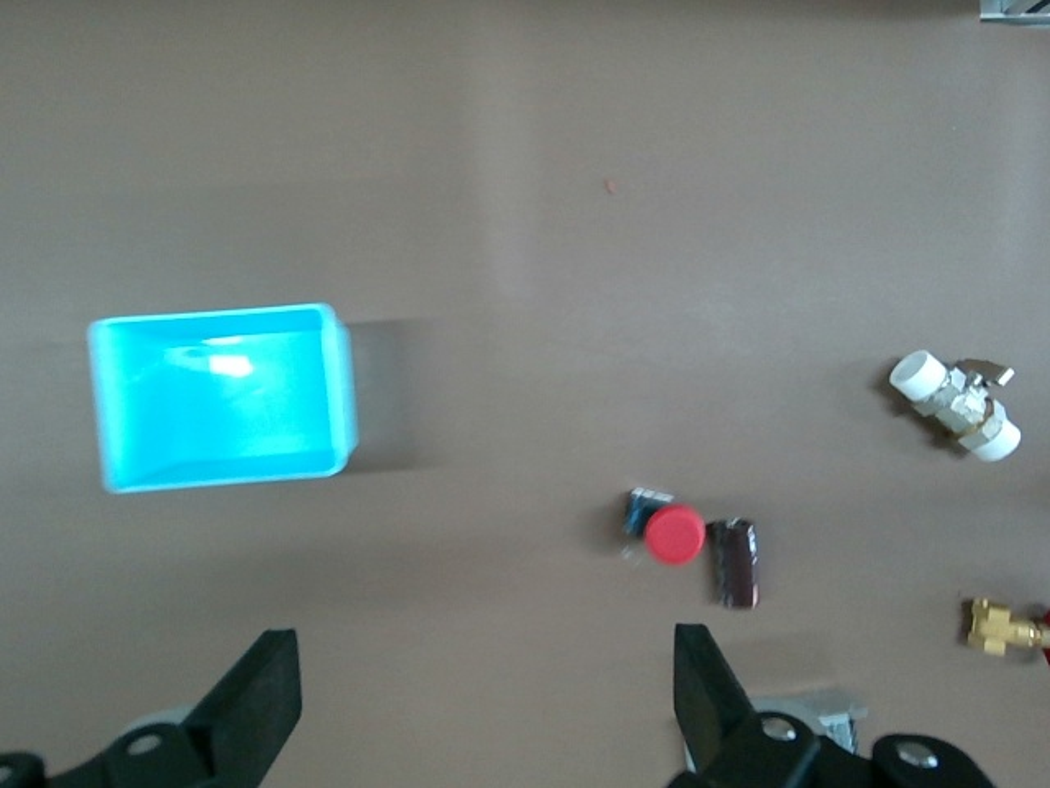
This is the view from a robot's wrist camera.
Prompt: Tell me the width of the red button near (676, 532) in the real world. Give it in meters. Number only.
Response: 0.039

